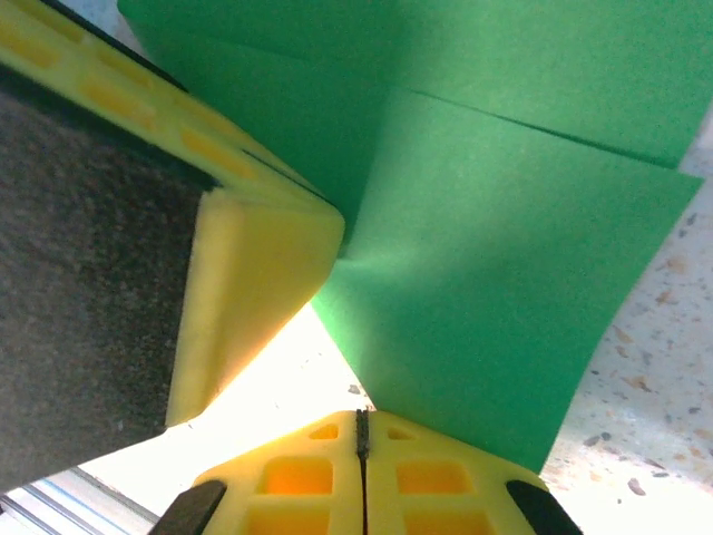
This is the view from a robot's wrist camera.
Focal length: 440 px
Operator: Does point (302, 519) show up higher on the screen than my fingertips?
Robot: No.
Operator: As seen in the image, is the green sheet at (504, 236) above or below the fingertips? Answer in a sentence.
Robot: In the image, the green sheet at (504, 236) is above the fingertips.
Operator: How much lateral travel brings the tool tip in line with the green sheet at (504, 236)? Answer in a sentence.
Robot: Laterally, the green sheet at (504, 236) lies away from the gripper tips by 2.2 centimeters to the right.
